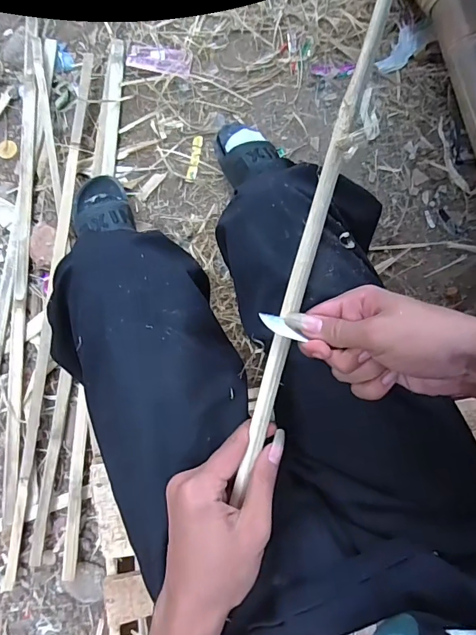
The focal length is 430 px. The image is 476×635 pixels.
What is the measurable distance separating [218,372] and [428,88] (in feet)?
2.503

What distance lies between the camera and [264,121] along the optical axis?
0.841m

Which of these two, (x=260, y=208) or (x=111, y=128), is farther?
(x=111, y=128)

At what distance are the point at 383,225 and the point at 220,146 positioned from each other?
344 millimetres

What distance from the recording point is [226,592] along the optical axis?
0.283m

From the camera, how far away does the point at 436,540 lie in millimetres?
319

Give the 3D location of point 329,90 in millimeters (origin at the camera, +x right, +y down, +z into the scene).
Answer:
(179, -442, 841)

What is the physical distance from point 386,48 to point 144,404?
839 millimetres

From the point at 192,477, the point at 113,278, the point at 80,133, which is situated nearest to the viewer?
the point at 192,477

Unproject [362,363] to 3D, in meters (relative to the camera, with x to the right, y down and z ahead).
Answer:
(0.089, 0.033, 0.307)

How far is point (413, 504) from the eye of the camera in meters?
0.330

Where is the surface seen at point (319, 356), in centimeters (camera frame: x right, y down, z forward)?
(5.8, 2.8, 30.5)

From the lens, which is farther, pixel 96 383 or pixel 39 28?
pixel 39 28

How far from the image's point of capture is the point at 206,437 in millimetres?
349

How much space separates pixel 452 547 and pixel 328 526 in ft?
0.291

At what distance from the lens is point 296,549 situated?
33.8cm

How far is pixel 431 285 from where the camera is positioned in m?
0.814

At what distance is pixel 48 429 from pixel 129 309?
1.861 ft

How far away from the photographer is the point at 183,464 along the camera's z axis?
0.334 metres

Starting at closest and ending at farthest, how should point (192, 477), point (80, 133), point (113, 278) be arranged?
point (192, 477)
point (113, 278)
point (80, 133)

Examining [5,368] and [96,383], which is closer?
[96,383]

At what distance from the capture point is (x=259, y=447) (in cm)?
32.5

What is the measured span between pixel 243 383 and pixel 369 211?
0.771 feet
